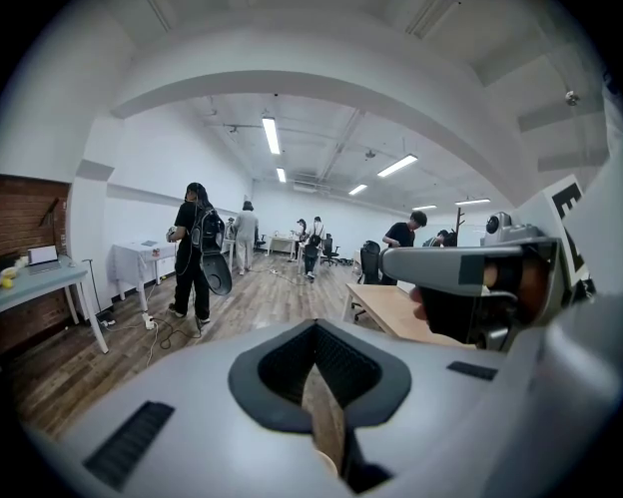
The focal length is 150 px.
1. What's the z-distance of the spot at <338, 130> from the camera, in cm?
Around 266.4 cm.
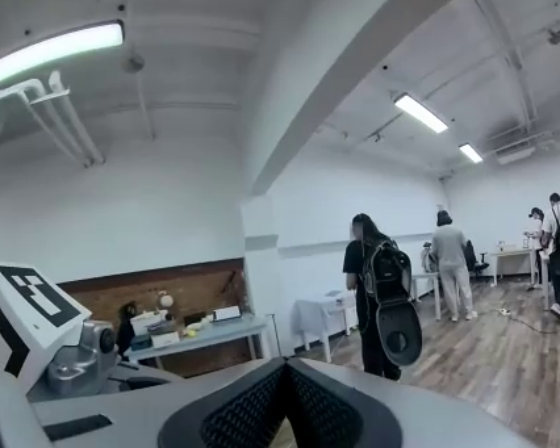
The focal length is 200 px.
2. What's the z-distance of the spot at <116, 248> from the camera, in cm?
Around 183.0 cm.
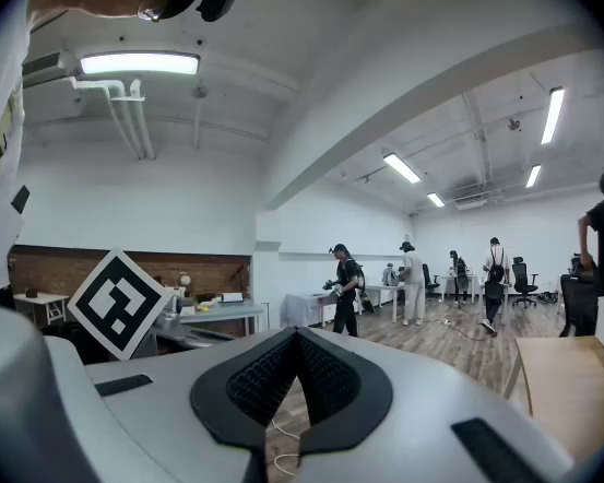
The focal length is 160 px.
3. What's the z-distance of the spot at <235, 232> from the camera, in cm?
Around 187.3 cm.
